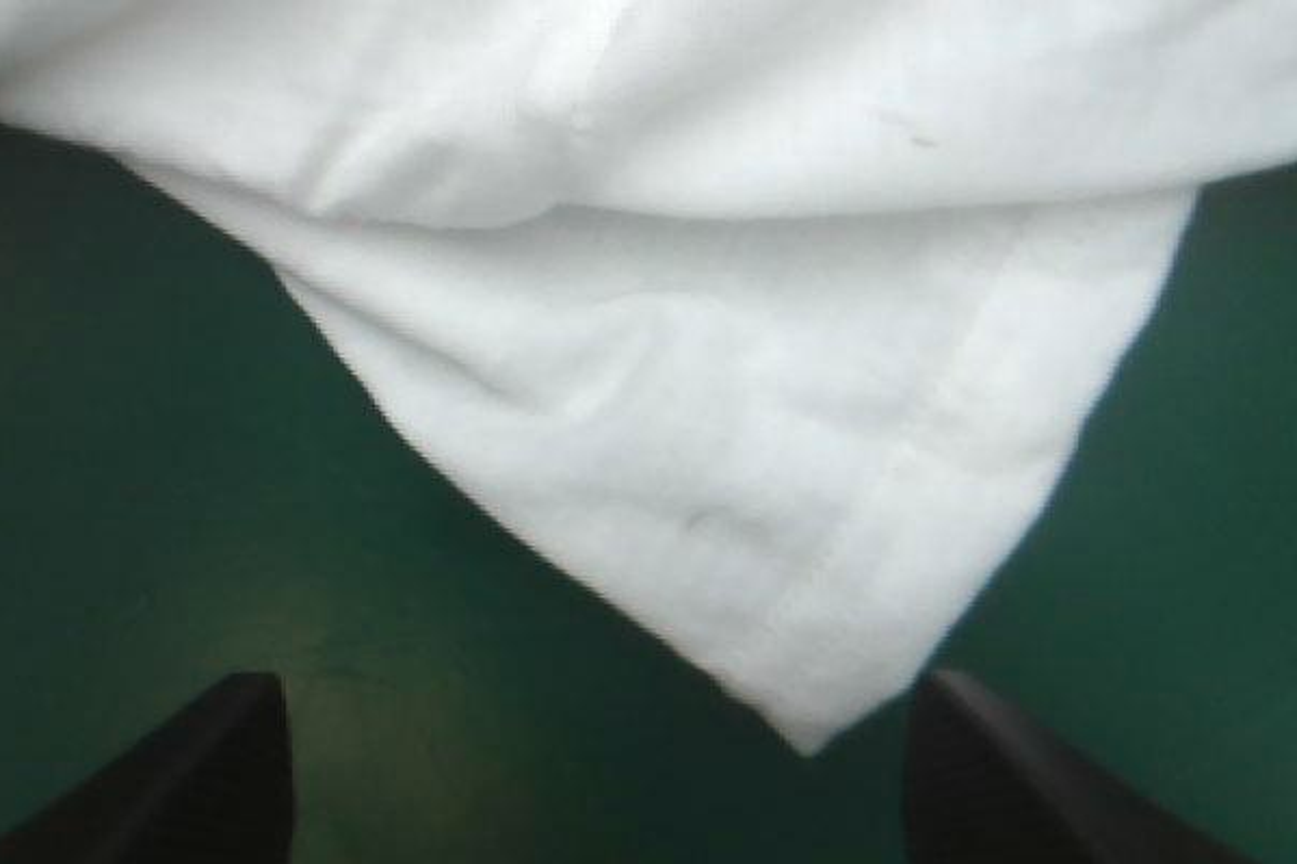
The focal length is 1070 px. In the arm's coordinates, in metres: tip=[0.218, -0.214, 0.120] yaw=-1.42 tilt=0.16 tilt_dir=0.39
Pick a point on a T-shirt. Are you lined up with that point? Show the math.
T-shirt: pixel (780, 544)
Going straight down, the gripper lands at: (614, 630)
Gap right in the picture ≈ 0.022 m
Gap up in the picture ≈ 0.015 m
Picture right, in the arm's axes = (cos(yaw), sin(yaw)) = (cos(-1.42), sin(-1.42)) = (0.150, -0.989)
Picture up, in the arm's axes = (-sin(yaw), cos(yaw)) = (0.989, 0.150)
Move = gap right × picture right + gap up × picture up = 0.022 × (0.150, -0.989) + 0.015 × (0.989, 0.150) = (0.018, -0.020) m
Target = tip + move = (0.218, -0.214) + (0.018, -0.020) = (0.236, -0.234) m
Distance to move = √(0.018² + (-0.020)²) = 0.027 m
Lined up (within 0.02 m)? 0.027 ≥ 0.02, so no
